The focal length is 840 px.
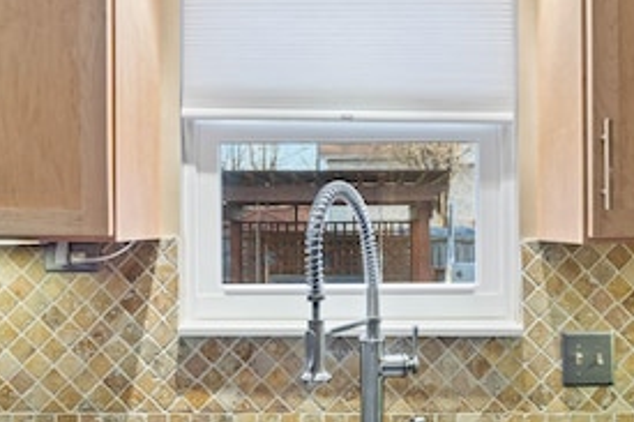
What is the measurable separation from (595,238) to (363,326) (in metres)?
0.50

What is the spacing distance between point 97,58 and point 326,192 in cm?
48

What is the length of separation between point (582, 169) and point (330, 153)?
0.62m

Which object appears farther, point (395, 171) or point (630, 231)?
point (395, 171)

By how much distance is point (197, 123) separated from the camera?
1908 mm

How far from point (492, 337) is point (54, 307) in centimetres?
95

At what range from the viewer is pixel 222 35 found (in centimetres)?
188

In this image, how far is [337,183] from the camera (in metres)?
1.64

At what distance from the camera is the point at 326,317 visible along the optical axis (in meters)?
1.87

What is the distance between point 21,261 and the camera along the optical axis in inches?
72.2

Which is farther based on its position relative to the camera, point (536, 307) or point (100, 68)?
point (536, 307)

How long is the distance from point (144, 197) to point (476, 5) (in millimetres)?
828

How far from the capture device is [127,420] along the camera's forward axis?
1.83 m

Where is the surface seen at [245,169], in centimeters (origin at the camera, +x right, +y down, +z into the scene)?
(-16, -9, 193)

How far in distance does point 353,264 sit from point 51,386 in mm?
705

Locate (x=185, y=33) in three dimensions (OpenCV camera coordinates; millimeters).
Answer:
(-286, -389, 1873)

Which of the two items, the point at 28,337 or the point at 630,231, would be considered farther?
the point at 28,337

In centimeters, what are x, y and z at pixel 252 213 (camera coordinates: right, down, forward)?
(-14, 1, 193)

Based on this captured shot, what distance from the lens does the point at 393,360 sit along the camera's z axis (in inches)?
66.9

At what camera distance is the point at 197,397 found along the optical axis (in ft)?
6.01

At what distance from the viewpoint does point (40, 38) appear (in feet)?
4.94
